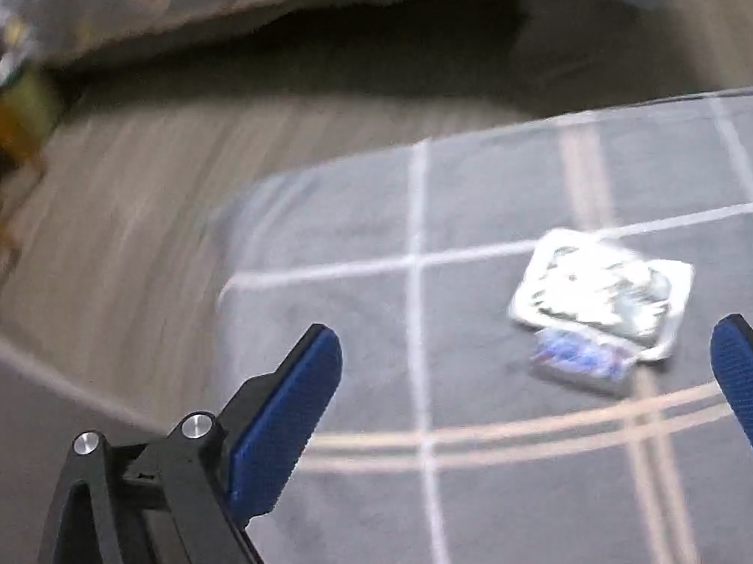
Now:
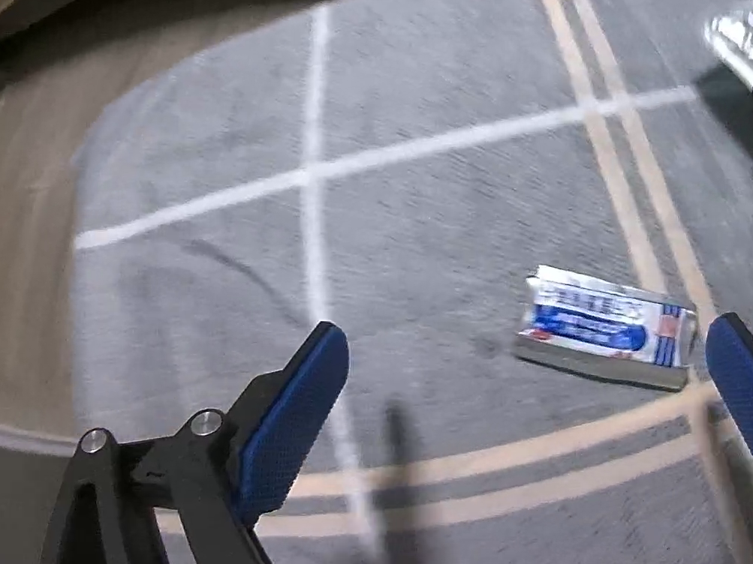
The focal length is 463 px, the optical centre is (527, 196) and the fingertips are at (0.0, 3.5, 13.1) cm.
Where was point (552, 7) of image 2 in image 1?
[574, 163]
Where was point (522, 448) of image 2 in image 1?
[525, 425]
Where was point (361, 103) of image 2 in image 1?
[447, 218]
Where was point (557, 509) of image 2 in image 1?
[540, 463]
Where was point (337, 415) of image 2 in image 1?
[420, 396]
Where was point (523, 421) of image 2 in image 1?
[529, 409]
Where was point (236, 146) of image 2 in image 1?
[360, 235]
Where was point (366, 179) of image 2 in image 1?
[449, 267]
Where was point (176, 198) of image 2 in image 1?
[314, 262]
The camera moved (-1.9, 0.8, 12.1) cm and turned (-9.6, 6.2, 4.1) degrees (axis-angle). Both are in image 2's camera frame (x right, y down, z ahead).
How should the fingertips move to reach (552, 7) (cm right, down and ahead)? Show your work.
Match in image 1: (574, 163)
Lens distortion: too large to triangulate
Depth by eye ≈ 21.1 cm
Right of the camera ≈ 1.2 cm
Down from the camera ≈ -9.1 cm
Offset = (right, down, depth) - fingertips = (1.2, -9.1, 21.1) - (0.0, 3.5, 13.1) = (1.2, -12.6, 8.0) cm
Between the fingers? no
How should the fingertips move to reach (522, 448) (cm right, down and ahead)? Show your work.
Match in image 1: (525, 425)
Lens distortion: significant, but it mostly cancels in the depth
With the camera's turn undone = (525, 425) rotated by (9.6, -6.2, -4.1) degrees = (489, 337)
Disparity in y = 337 - 448 = -111 px
Pixels from centre = 337 - 196 = 141 px
Depth = (focal length × move down - pixels from centre × move ahead) / disparity = (463 × 0.8 - 141 × 12.1) / (-111) = (370.4 - 1706.1) / (-111) = -1335.7 / (-111) = 12.0 cm
Right of the camera ≈ -0.2 cm
Down from the camera ≈ 7.3 cm
Offset = (right, down, depth) - fingertips = (-0.2, 7.3, 12.0) - (0.0, 3.5, 13.1) = (-0.2, 3.8, -1.1) cm
Between the fingers? no
